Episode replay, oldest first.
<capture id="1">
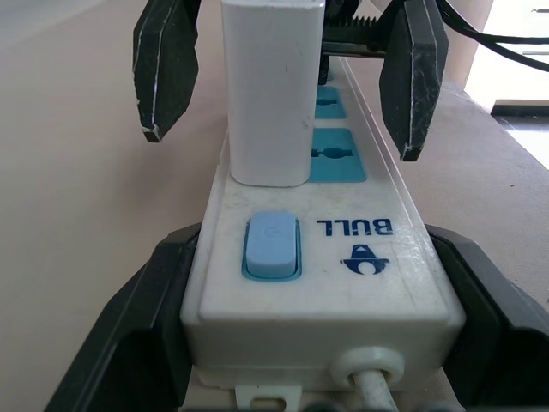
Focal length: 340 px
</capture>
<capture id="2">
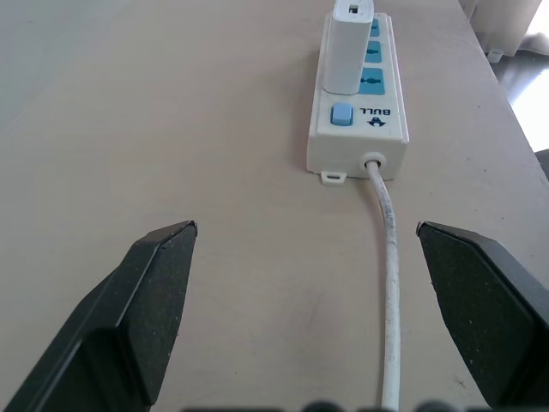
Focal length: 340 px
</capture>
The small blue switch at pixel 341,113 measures 1.2cm across.
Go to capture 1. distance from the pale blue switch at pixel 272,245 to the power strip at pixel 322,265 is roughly 1.2cm
